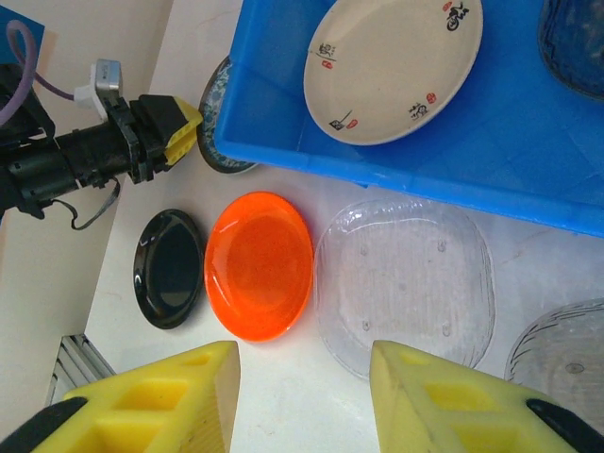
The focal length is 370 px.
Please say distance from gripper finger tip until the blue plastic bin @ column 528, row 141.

23.9 centimetres

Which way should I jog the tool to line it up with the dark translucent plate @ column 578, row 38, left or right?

Right

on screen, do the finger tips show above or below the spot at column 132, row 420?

Above

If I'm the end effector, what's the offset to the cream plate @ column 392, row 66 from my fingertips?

Right: 7.2 centimetres; up: 5.3 centimetres; forward: 26.5 centimetres

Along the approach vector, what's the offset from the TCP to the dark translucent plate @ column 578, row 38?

19.1 centimetres

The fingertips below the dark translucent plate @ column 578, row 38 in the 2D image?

Yes

